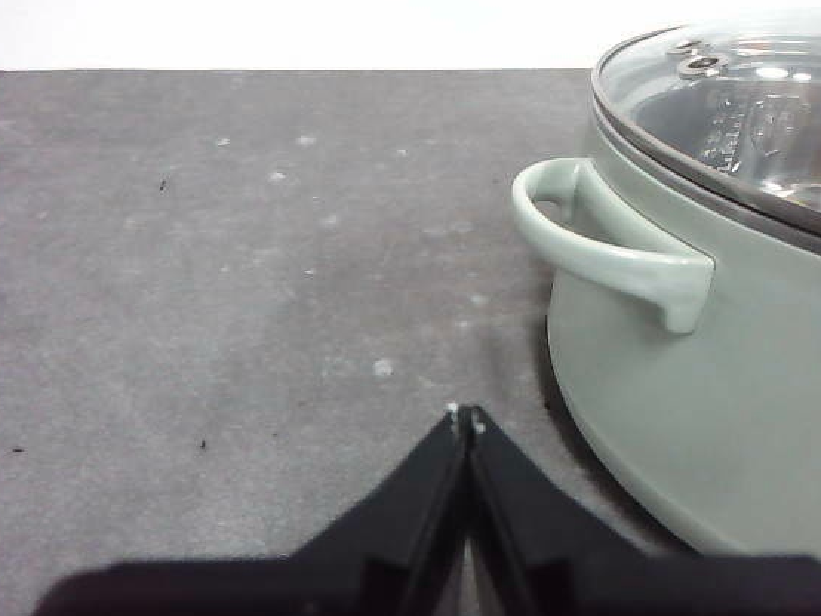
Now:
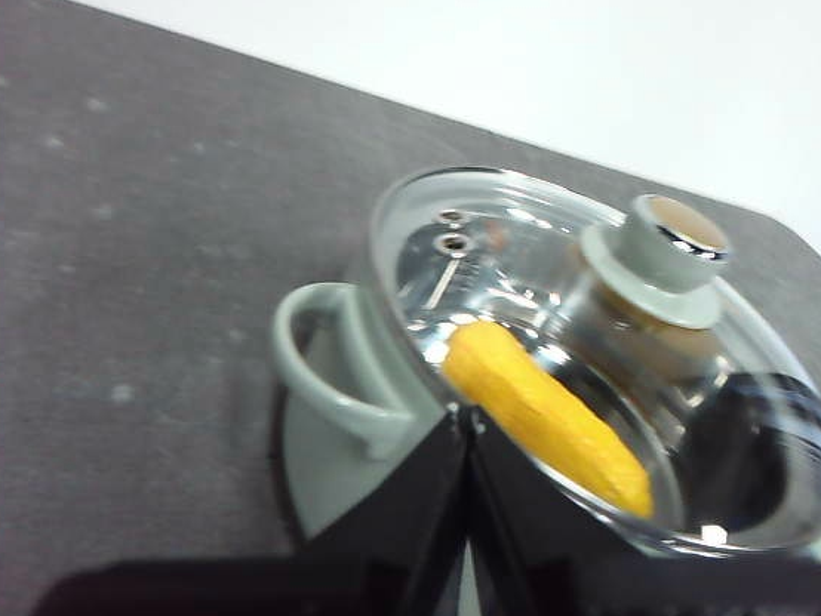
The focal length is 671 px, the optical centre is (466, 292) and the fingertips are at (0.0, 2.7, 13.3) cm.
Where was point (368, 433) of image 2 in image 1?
[657, 291]
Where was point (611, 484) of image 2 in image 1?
out of view
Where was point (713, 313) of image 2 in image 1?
out of view
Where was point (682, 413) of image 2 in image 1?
out of view
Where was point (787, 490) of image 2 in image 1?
out of view
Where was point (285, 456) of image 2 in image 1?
[563, 394]
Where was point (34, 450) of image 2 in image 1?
[314, 430]
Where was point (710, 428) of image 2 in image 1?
out of view
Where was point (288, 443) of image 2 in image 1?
[560, 376]
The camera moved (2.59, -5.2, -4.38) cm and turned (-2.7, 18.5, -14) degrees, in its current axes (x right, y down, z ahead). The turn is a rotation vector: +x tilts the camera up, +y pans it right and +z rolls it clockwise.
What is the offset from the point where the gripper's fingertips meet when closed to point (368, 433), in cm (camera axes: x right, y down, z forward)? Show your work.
Match in image 1: (657, 291)
Lens distortion: small
Corrected for the turn = (657, 291) rotated by (2.7, -18.5, 14) degrees = (436, 279)
Parallax in y = 279 - 433 = -154 px
Pixels from centre = 279 - 292 = -13 px
Depth = (focal length × move down - pixels from centre × move ahead) / parallax = (671 × (-5.2) - (-13) × (-4.38)) / (-154) = (-3489.2 - 56.94) / (-154) = -3546.14 / (-154) = 23.0 cm
Right of the camera = (x - centre x) × depth / focal length = (368 - 466) × 23.0 / 671 = -3.4 cm
Down from the camera = (y - centre y) × depth / focal length = (433 - 292) × 23.0 / 671 = 4.8 cm
From the fingertips = (right, down, depth) - fingertips = (-3.4, 4.8, 23.0) - (0.0, 2.7, 13.3) = (-3.4, 2.1, 9.7) cm
Would closing now pinch that exact spot? no
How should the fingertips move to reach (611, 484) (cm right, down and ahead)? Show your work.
Match in image 1: out of view, so can't triangulate
Estimated depth ≈ 30.9 cm
Right of the camera = (x - centre x) × depth / focal length = (611 - 466) × 30.9 / 671 = 6.7 cm
Down from the camera = (y - centre y) × depth / focal length = (484 - 292) × 30.9 / 671 = 8.8 cm
From the fingertips = (right, down, depth) - fingertips = (6.7, 8.8, 30.9) - (0.0, 2.7, 13.3) = (6.7, 6.1, 17.6) cm
Would closing now pinch that exact spot? no
